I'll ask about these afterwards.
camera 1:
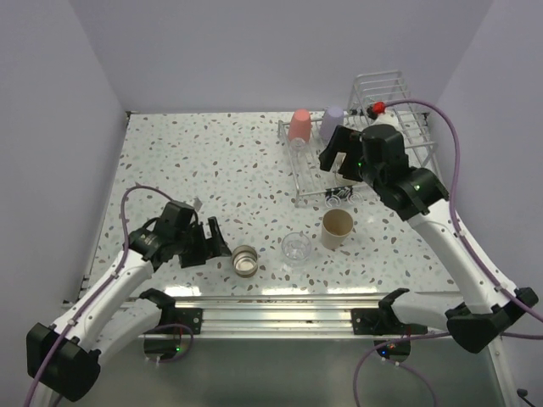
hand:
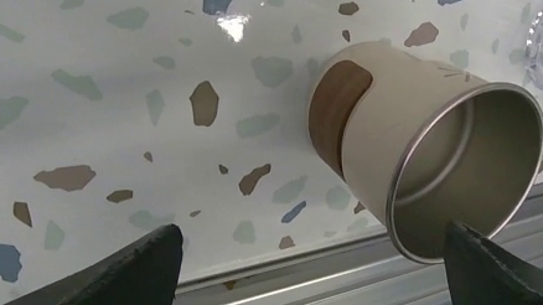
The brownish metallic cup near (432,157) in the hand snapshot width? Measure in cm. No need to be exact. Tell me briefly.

My estimate is 7 centimeters.

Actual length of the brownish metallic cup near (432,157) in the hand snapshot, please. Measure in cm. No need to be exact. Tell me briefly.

10 centimeters or so.

